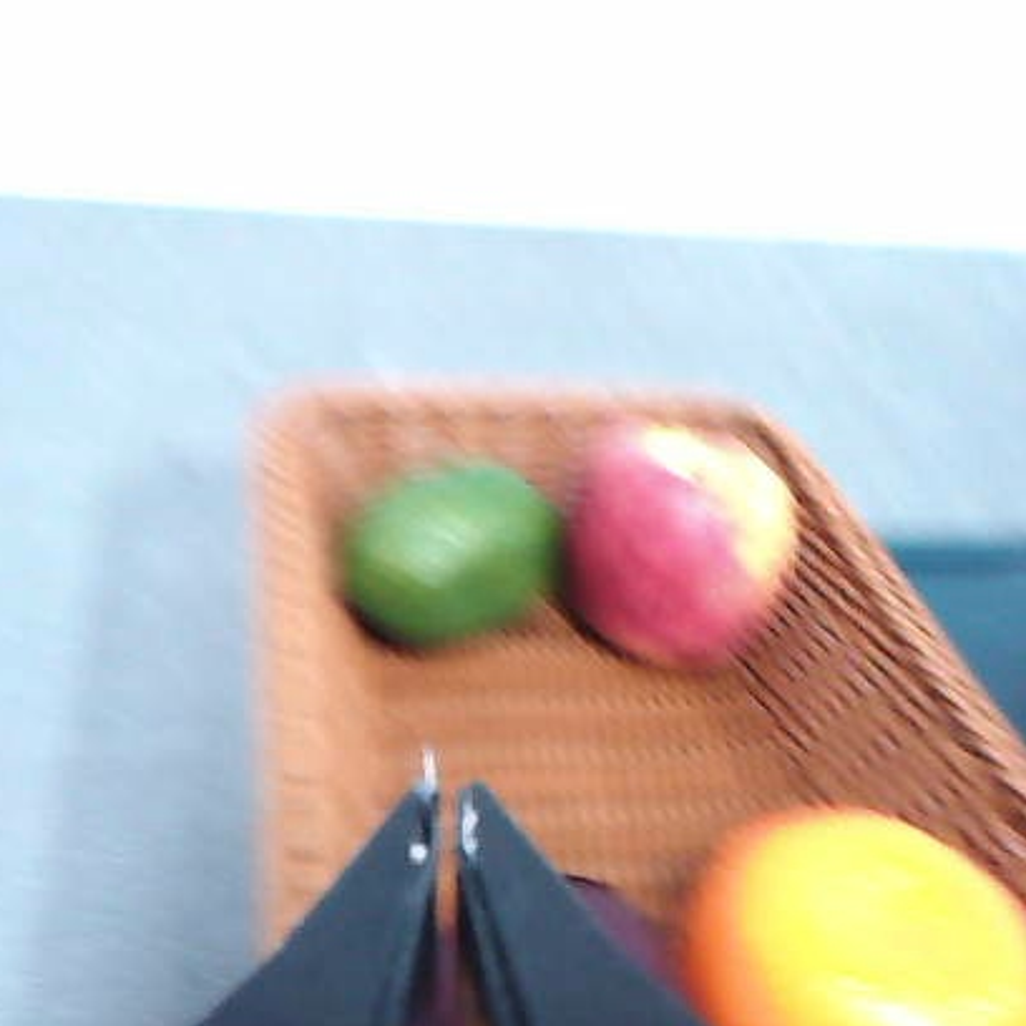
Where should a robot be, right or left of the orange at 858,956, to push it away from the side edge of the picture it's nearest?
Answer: right
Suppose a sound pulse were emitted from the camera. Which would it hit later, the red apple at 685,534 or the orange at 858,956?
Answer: the red apple
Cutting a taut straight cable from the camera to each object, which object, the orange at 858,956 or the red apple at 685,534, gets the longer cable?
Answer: the red apple
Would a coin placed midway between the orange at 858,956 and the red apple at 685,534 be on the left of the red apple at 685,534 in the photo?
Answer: no
